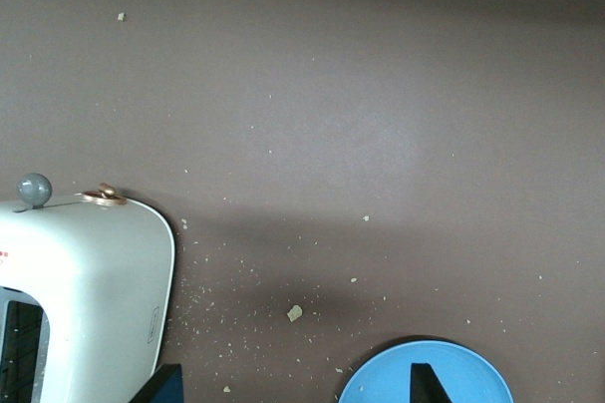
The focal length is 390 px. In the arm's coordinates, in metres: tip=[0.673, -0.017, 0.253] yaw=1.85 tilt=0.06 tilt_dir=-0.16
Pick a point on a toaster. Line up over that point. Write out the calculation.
Toaster: at (87, 258)
Going straight down, the gripper lands at: (319, 247)
Gap right in the image ≈ -0.161 m
Gap up in the image ≈ 0.025 m (as if seen from straight overhead; perspective puts the point's pixel below the landing spot)
Image right, in the arm's axes = (cos(yaw), sin(yaw)) = (cos(1.85), sin(1.85)) = (-0.276, 0.961)
Image up, in the arm's axes = (-sin(yaw), cos(yaw)) = (-0.961, -0.276)
Move = gap right × image right + gap up × image up = -0.161 × (-0.276, 0.961) + 0.025 × (-0.961, -0.276) = (0.020, -0.162) m
Target = tip + move = (0.673, -0.017) + (0.020, -0.162) = (0.693, -0.179) m
Length of the move = √(0.020² + (-0.162)²) = 0.163 m
Lined up already (within 0.02 m)? 0.163 ≥ 0.02, so no
